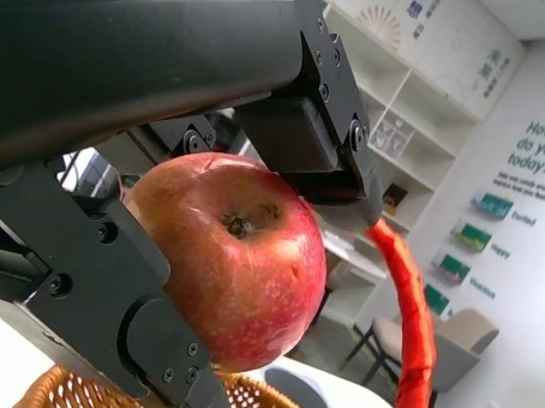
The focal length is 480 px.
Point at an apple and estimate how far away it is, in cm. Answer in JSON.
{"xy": [237, 237], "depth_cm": 13.2}
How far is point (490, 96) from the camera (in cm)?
390.6
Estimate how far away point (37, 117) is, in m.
0.060
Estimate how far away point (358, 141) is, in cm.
14.7
